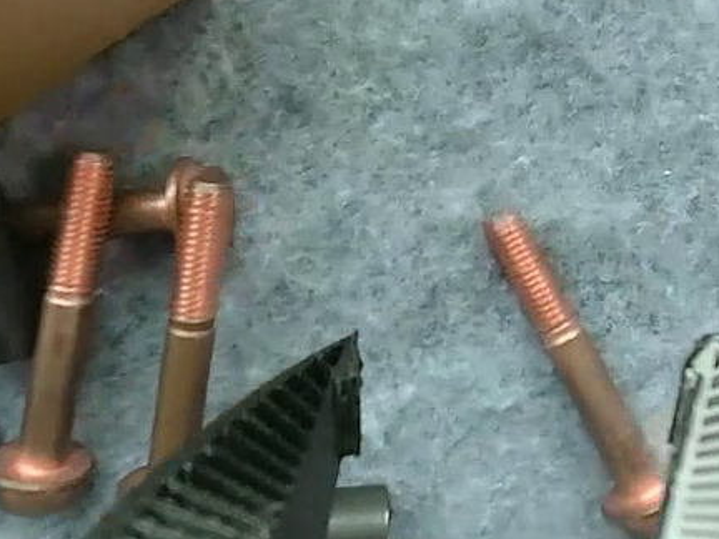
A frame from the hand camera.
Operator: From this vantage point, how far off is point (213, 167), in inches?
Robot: 6.3 inches
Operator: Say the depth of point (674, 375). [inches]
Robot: 6.5 inches
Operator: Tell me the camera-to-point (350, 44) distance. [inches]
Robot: 6.5 inches
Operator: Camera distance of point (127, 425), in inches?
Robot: 6.6 inches
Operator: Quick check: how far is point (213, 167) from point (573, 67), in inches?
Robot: 3.2 inches
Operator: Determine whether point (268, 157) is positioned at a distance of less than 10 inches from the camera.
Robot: Yes
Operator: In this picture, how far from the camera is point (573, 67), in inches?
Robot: 6.4 inches
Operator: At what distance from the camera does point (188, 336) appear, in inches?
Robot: 5.8 inches
